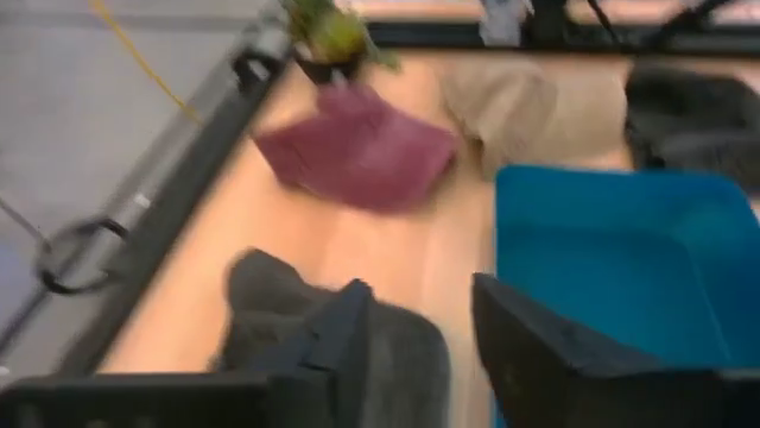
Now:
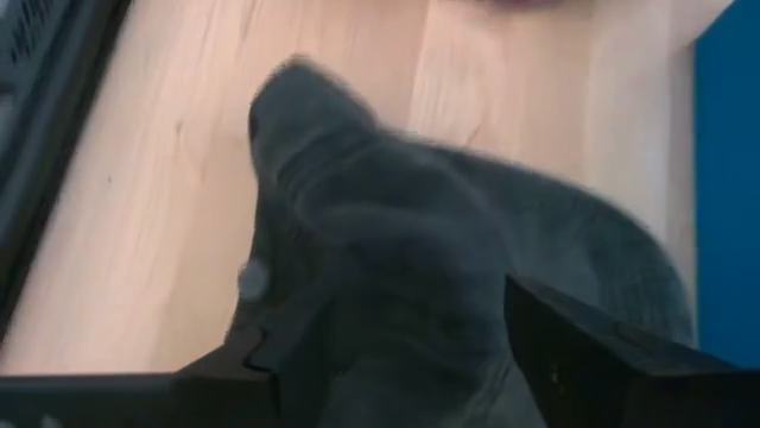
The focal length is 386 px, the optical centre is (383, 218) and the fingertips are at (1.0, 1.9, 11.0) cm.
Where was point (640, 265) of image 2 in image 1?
[422, 347]
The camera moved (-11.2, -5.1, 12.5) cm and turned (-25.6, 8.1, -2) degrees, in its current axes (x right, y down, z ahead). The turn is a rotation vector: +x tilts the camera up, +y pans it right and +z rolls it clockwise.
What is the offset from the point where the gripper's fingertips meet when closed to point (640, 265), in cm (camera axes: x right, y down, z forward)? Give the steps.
Same point in image 1: (422, 347)
Lens distortion: small
Without the rotation = (422, 347) rotated by (25.6, -8.1, 2) degrees = (365, 170)
Parallax in x = 365 − 640 = -275 px
Pixels from centre = 365 − 383 = -18 px
Depth = (focal length × move right − pixels from centre × move ahead) ÷ parallax = (386 × (-11.2) − (-18) × 12.5) ÷ (-275) = (-4323.2 − (-225)) ÷ (-275) = -4098.2 ÷ (-275) = 14.9 cm
Right of the camera ≈ 10.1 cm
Down from the camera ≈ 1.9 cm
From the fingertips = (right, down, depth) − fingertips = (10.1, 1.9, 14.9) − (1.0, 1.9, 11.0) = (9.1, 0.0, 3.9) cm
If I closed now, would that point be between the fingertips? no
